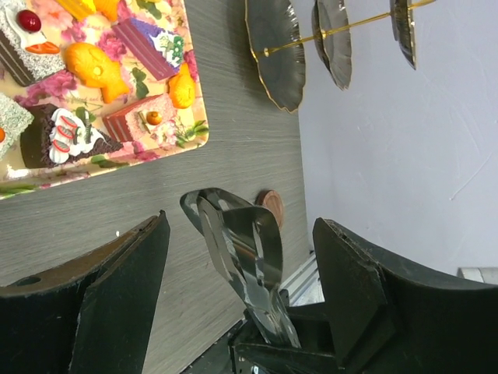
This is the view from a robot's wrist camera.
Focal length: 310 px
Prompt: If the image were cropped to keep only x >= width / 2, would the orange fish-shaped pastry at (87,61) be cut out?
Response: yes

Prompt: Suppose the orange fish-shaped pastry gets bumped rightward in the photo. Does that move it toward the centre?
Response: yes

